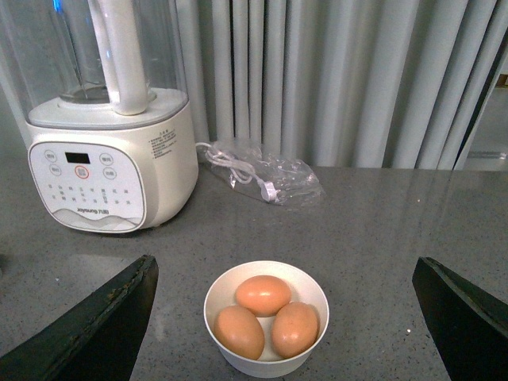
Prompt: how much up/down does the arm need to go, in the gripper's own frame, to face the white bowl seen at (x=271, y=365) straight on
Give it in inches. Round it.
Response: down by 7 inches

Prompt: How far away from the viewer does the white bowl sit in inches? Round it.
Response: approx. 10 inches

